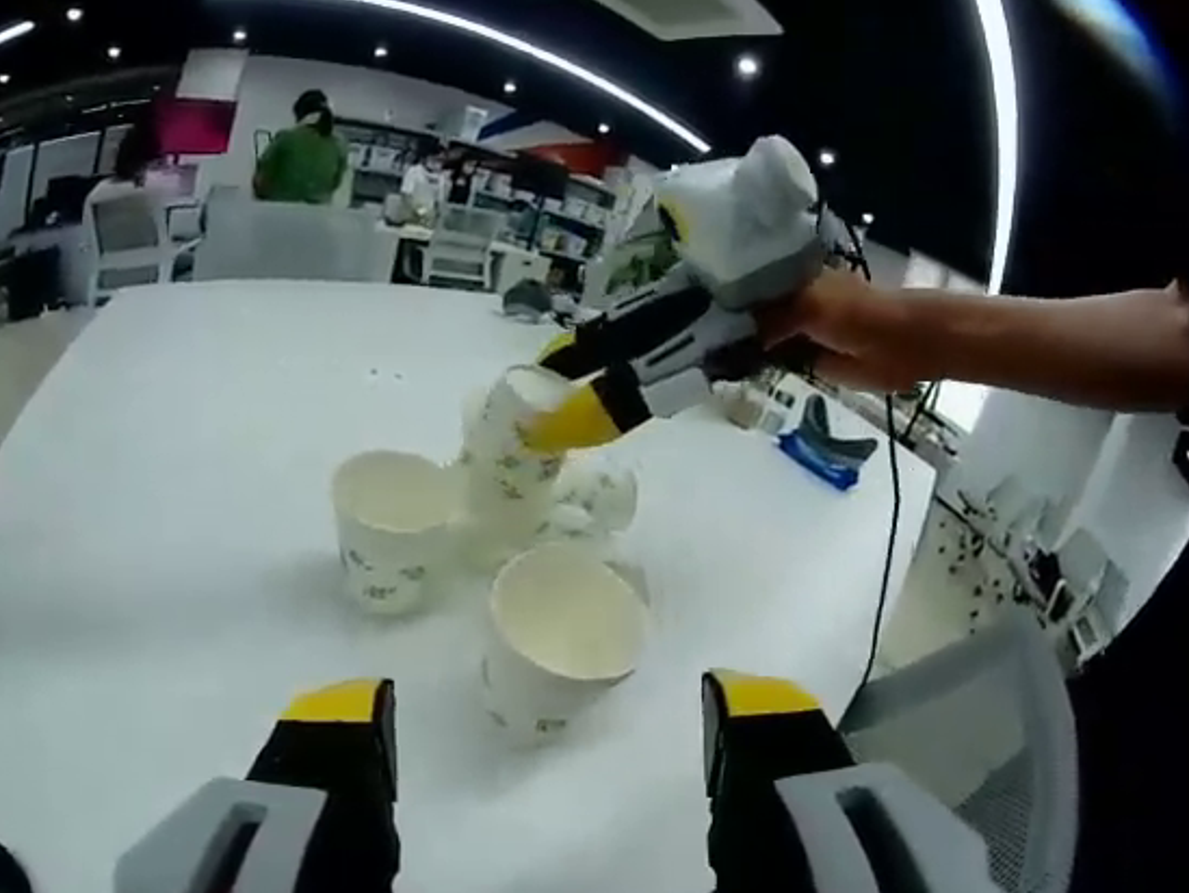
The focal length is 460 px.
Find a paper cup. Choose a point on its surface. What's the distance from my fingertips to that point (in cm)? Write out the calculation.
Where the fingertips would meet: pixel (535, 646), depth ≈ 12.4 cm
Paper cup: pixel (395, 499), depth ≈ 25.0 cm
Forward = object depth - fingertip depth = 25.0 - 12.4 = 12.6 cm
Right of the fingertips ≈ -8.2 cm
Down from the fingertips ≈ -3.3 cm
Straight-line distance = √(forward² + right² + down²) = √(12.6² + (-8.2)² + (-3.3)²) = 15.4 cm
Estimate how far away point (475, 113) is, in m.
4.227
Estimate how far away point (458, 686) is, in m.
0.241
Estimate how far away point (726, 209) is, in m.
0.168
